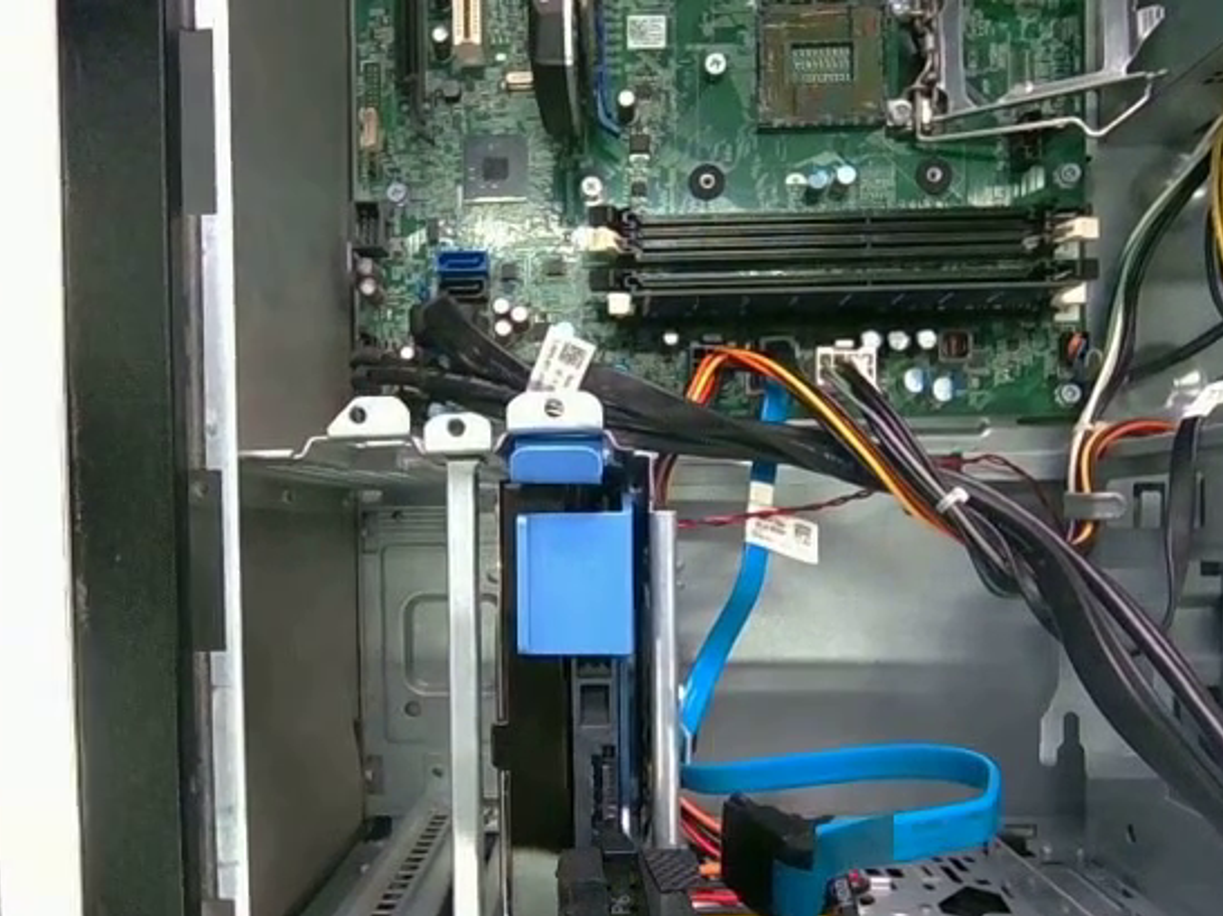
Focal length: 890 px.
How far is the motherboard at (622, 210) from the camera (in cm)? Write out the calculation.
Real size ≈ 23.7 cm
Edges: (357, 210), (1085, 210)
Size in pixels = 1085 - 357 = 728 px
Distance = focal length * real size / size in pixels = 890 * 23.7 / 728 = 29.0 cm
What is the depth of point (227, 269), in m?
0.155
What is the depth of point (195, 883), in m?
0.155
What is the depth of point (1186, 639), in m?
0.247
